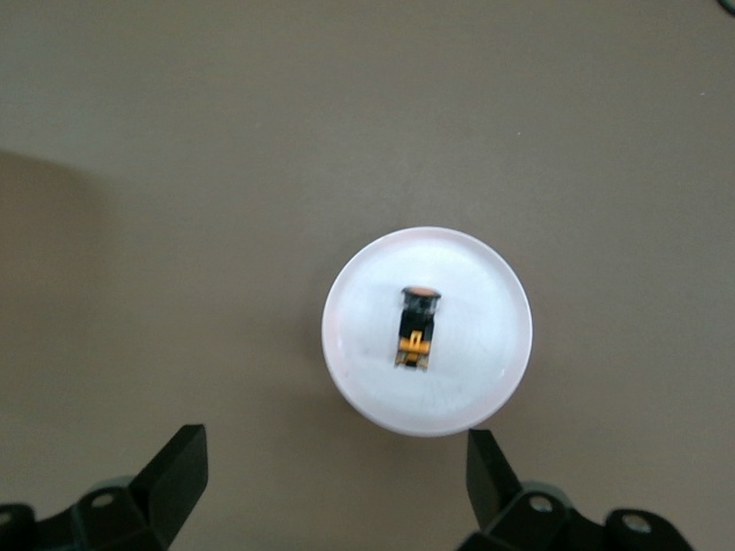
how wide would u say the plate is 18.4 centimeters
